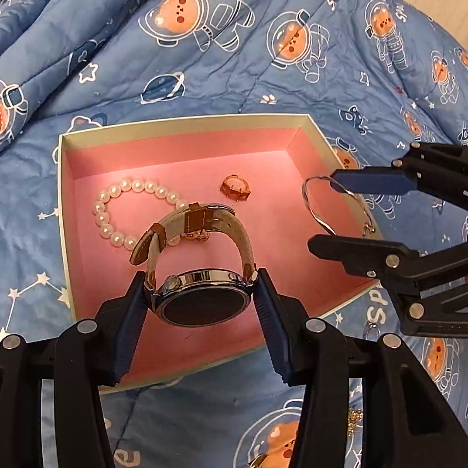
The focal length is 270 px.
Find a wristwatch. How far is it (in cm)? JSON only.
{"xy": [204, 297], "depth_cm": 10.2}
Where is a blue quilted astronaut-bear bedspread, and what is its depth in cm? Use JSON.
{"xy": [153, 15], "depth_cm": 20.1}
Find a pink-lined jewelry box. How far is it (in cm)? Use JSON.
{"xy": [189, 155], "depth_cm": 21.3}
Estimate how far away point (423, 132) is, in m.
0.360
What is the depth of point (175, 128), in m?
0.181
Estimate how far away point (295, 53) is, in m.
0.273
